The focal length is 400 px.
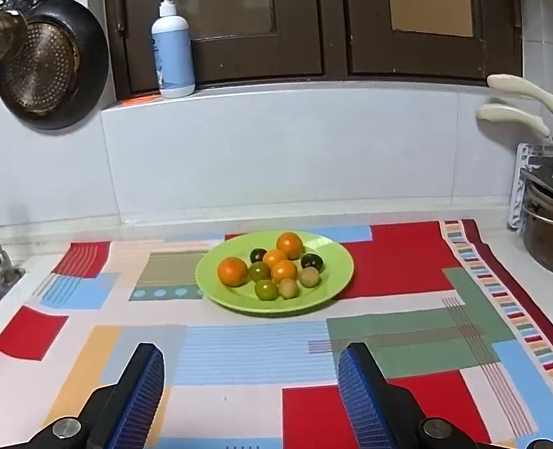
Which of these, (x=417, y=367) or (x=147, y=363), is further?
(x=417, y=367)

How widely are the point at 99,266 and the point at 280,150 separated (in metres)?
0.35

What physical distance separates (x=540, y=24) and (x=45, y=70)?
841 mm

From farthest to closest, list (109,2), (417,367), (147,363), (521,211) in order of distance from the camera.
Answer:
(521,211), (109,2), (417,367), (147,363)

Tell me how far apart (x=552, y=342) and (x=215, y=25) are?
27.11 inches

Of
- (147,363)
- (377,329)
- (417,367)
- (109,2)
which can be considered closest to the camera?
(147,363)

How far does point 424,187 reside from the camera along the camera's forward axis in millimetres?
650

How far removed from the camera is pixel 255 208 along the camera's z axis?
0.66 meters

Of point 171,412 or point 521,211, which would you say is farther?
point 521,211

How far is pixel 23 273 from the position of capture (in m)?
0.61

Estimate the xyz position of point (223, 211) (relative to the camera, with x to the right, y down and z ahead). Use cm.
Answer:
(-8.8, -2.2, 66.3)

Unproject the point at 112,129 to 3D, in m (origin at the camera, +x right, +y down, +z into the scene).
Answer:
(-0.268, -0.160, 0.599)

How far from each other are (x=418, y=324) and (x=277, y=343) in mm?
170

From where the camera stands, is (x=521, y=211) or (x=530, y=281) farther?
(x=521, y=211)

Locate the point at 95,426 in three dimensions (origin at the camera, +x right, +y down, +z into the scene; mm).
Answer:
(-40, 45, 73)

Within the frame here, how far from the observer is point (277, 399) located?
0.35 meters

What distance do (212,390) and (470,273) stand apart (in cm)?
39.9

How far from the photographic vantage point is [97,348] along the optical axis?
0.42 m

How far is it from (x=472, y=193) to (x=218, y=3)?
1.819 ft

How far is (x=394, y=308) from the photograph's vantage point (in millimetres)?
475

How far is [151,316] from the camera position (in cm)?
48.1

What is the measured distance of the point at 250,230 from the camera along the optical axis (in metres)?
0.66

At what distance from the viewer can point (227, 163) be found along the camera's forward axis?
63.0 centimetres
